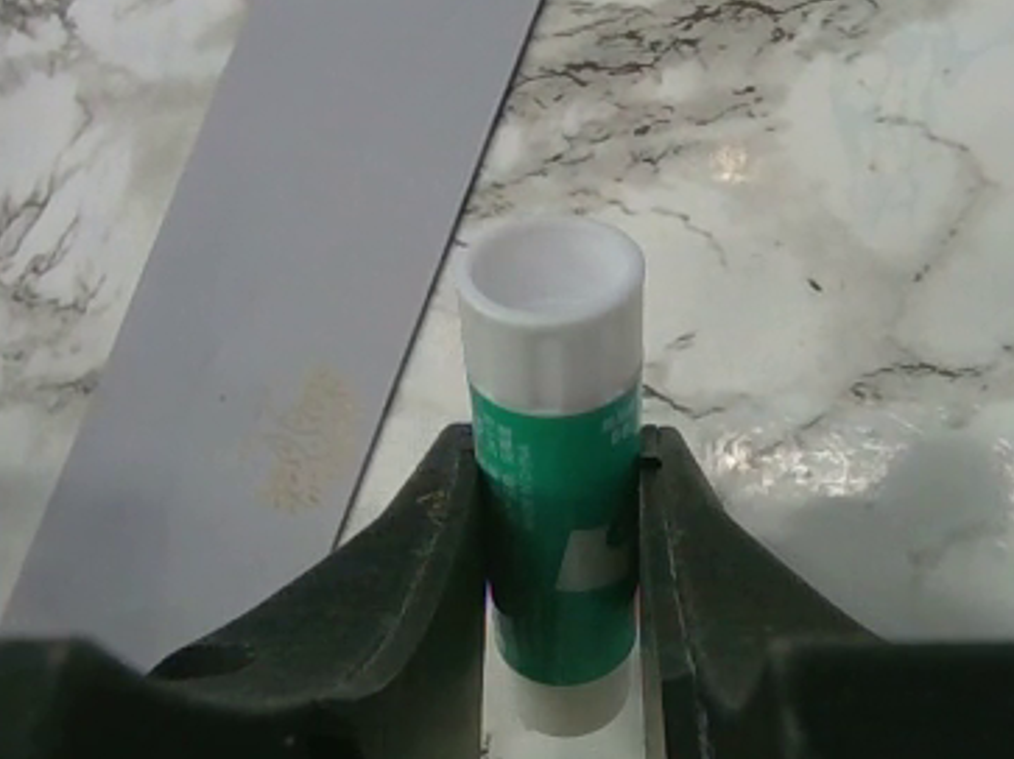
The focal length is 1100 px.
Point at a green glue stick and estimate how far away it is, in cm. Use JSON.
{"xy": [546, 286], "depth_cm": 11.2}
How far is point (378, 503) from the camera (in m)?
0.21
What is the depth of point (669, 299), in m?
0.18
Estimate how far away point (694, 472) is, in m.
0.13
